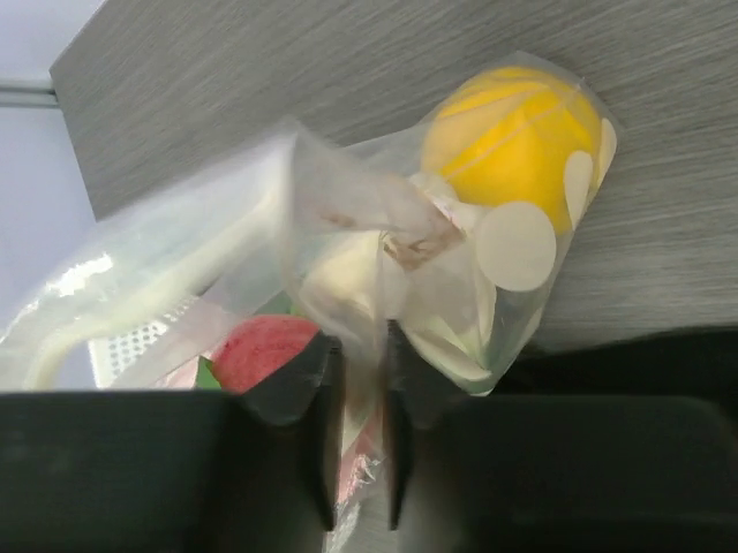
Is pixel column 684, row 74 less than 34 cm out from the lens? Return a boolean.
true
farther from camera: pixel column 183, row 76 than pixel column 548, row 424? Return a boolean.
true
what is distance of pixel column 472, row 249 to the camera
16.2 cm
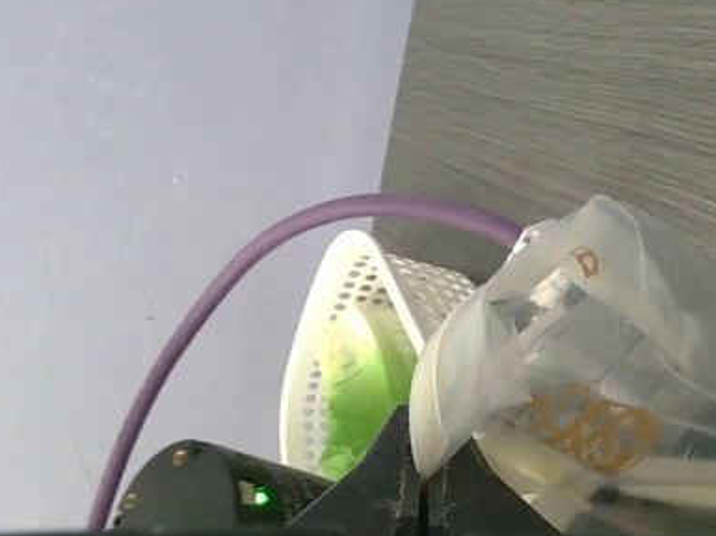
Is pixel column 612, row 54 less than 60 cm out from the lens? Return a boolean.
true
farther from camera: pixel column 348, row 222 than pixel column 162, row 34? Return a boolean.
true
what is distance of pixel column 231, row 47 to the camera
63.6 cm
